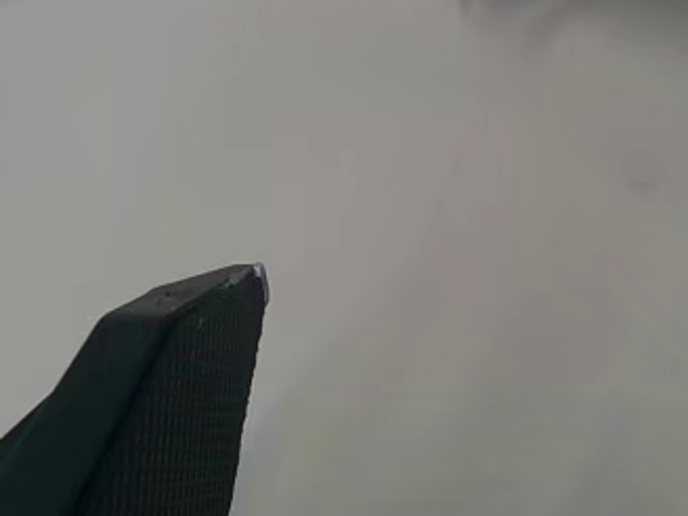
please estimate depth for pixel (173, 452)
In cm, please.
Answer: Estimated at 7.6 centimetres.
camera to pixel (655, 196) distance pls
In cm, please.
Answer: Approximately 24.0 centimetres.
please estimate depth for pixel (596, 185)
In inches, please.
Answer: Its depth is about 9.6 inches.
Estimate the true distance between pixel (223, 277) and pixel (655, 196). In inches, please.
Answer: The distance is about 7.0 inches.
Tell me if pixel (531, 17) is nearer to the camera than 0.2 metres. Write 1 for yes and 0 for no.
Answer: 0
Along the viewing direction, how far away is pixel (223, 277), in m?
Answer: Maybe 0.099 metres.
